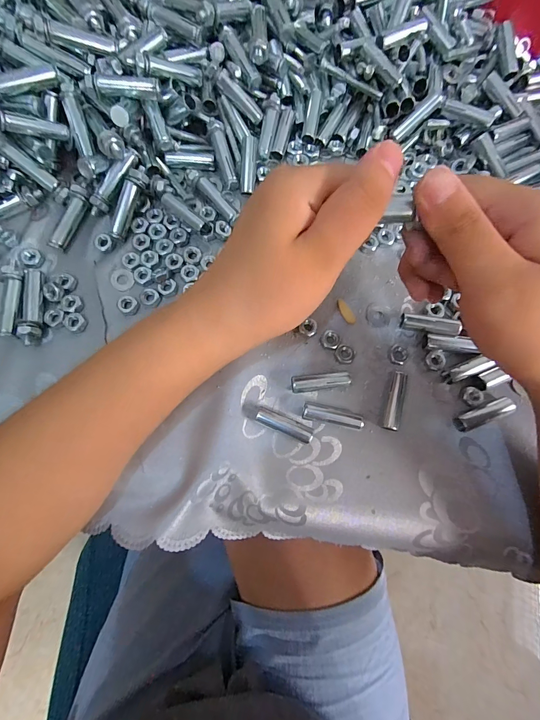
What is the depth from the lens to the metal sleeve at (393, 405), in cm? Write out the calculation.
Edges: (401, 371), (389, 430)
Physical size across the view ≈ 4.1 cm
Size in the image = √((401 - 389)² + (430 - 371)²) = 60 px
Focal length ≈ 330 px
Distance = focal length · physical size / size in the image = 330 · 4.1 / 60 = 22.5 cm
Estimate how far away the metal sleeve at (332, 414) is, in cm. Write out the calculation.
Edges: (302, 410), (364, 423)
Physical size across the view ≈ 4.1 cm
Size in the image = √((364 - 302)² + (423 - 410)²) = 63 px
Distance = focal length · physical size / size in the image = 330 · 4.1 / 63 = 21.5 cm
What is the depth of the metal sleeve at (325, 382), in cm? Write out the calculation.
Edges: (291, 385), (351, 379)
Physical size across the view ≈ 4.1 cm
Size in the image = √((351 - 291)² + (385 - 379)²) = 60 px
Distance = focal length · physical size / size in the image = 330 · 4.1 / 60 = 22.5 cm
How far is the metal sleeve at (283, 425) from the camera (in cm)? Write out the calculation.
Edges: (256, 411), (312, 437)
Physical size across the view ≈ 4.0 cm
Size in the image = √((312 - 256)² + (437 - 411)²) = 62 px
Distance = focal length · physical size / size in the image = 330 · 4.0 / 62 = 21.3 cm
